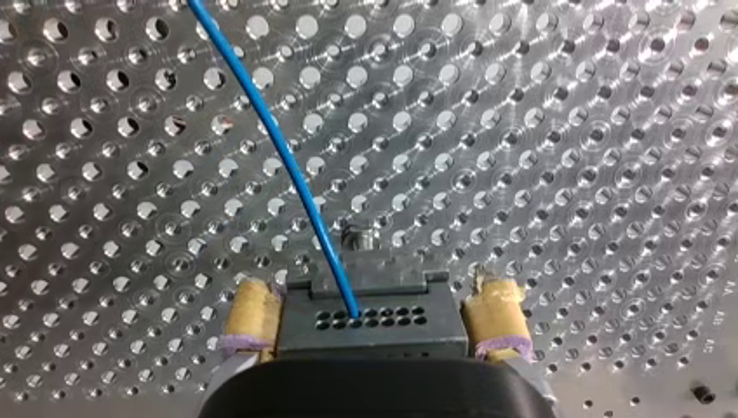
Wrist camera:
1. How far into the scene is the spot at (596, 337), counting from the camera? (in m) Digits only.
0.300
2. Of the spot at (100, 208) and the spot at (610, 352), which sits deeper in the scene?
spot at (610, 352)
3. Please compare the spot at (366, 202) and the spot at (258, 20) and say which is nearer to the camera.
spot at (258, 20)
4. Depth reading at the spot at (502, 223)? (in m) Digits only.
0.262
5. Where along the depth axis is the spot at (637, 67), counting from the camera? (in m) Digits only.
0.231
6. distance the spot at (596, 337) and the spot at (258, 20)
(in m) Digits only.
0.244
